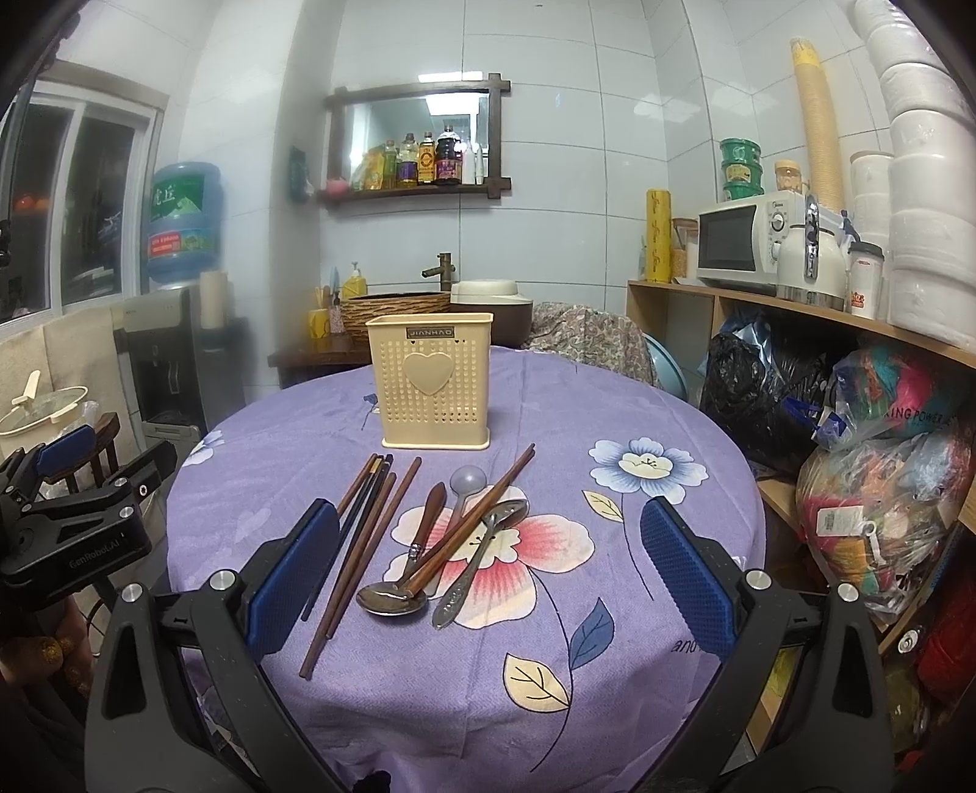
To sit in the horizontal centre of the image, should the microwave at x=741, y=244 move right or left? left
To land on the cream perforated utensil holder at x=435, y=382, should the microwave at x=741, y=244 move up or down on screen? down
Does the cream perforated utensil holder at x=435, y=382 come in narrower than 60 mm? Yes or no? no
Which side is the cream perforated utensil holder at x=435, y=382 on compared to the microwave at x=741, y=244 in the image, right or left? left
Relative to the cream perforated utensil holder at x=435, y=382, is the microwave at x=741, y=244 farther from or closer to the camera? farther
